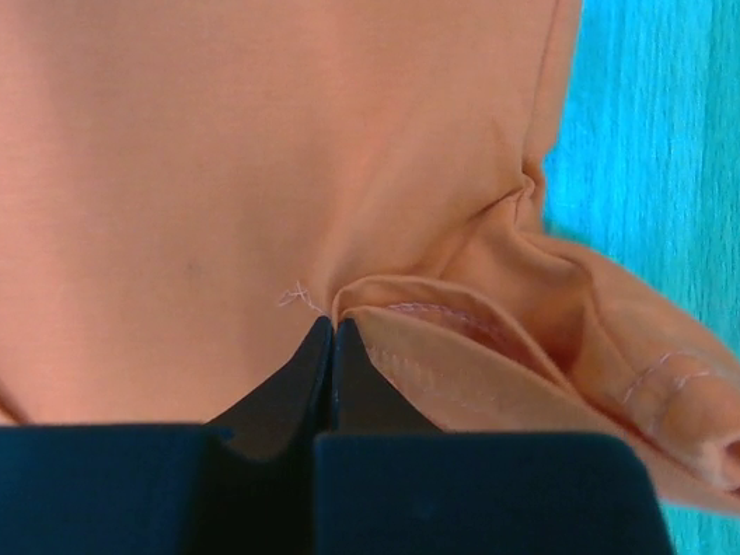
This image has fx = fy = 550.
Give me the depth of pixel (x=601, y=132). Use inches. about 5.6 inches
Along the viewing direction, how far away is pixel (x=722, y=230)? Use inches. about 5.9 inches
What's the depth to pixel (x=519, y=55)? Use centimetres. about 13.4 centimetres
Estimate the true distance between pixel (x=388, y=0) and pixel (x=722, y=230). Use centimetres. about 10.7 centimetres
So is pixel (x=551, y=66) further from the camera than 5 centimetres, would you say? yes
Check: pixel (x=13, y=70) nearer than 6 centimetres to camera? no
